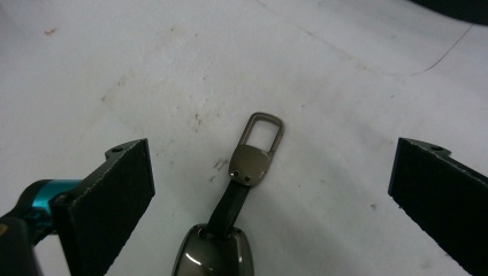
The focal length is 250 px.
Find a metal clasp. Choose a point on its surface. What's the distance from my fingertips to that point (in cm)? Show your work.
Where the fingertips would meet: at (263, 152), depth: about 11.2 cm
Metal clasp: at (251, 159), depth: about 13.4 cm
Ahead = object depth - fingertip depth = 13.4 - 11.2 = 2.2 cm
Right of the fingertips: about -0.5 cm
Down from the fingertips: about 0.5 cm
Distance = sqrt(ahead^2 + right^2 + down^2) = sqrt(2.2^2 + (-0.5)^2 + 0.5^2) = 2.3 cm
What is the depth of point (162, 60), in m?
0.172
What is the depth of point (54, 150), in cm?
16.9
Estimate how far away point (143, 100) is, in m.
0.166
